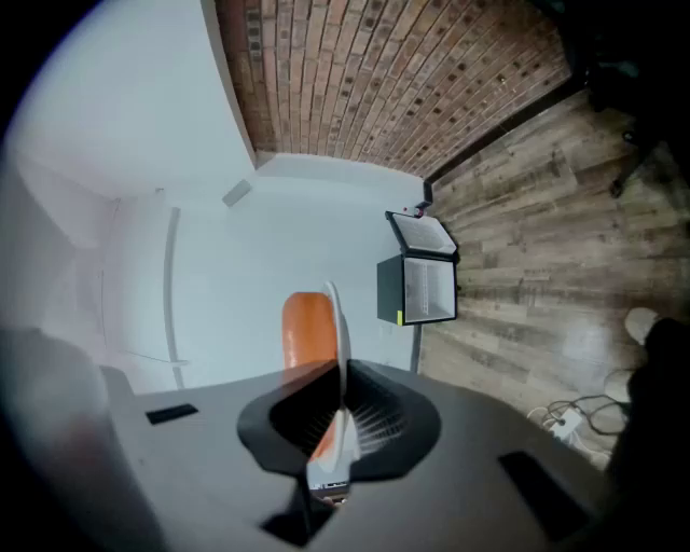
Query: Determine whether the spot at pixel column 292, row 258 is positioned at a distance of less than 3000 mm from the camera. (yes/no)
Result: Yes
Query: What's the distance to the spot at pixel column 446, row 232 from the camera position?
Result: 1120 mm
Query: Does the spot at pixel column 394, row 127 lie farther from the camera than the spot at pixel column 352, row 232? (yes/no)
Result: No
Query: Please estimate how far the spot at pixel column 446, row 232 lies from the spot at pixel column 394, row 127.
Result: 822 mm
